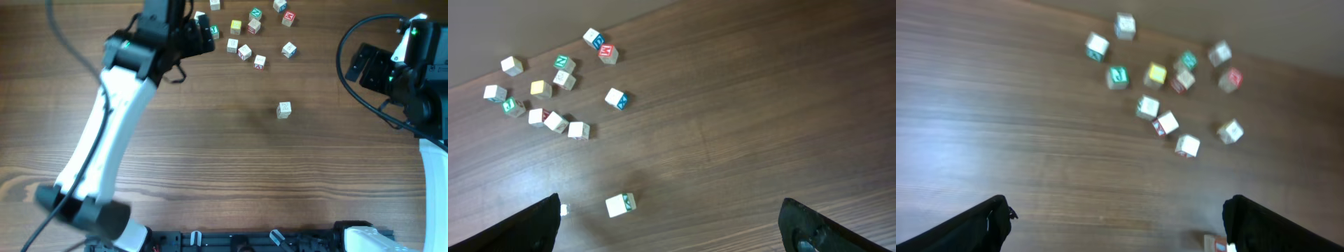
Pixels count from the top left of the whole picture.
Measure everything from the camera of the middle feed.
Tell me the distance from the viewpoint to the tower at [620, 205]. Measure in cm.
Roughly 36.8 cm.

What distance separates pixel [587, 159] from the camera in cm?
Roughly 46.4 cm.

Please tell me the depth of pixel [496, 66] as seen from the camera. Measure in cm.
Roughly 56.5 cm.

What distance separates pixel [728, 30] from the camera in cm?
Roughly 49.9 cm.

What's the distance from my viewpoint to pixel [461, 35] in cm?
Roughly 46.4 cm.

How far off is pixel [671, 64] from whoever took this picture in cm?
Roughly 49.6 cm.

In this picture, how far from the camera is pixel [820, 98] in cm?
Roughly 42.6 cm.

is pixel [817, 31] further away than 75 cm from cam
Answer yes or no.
No.

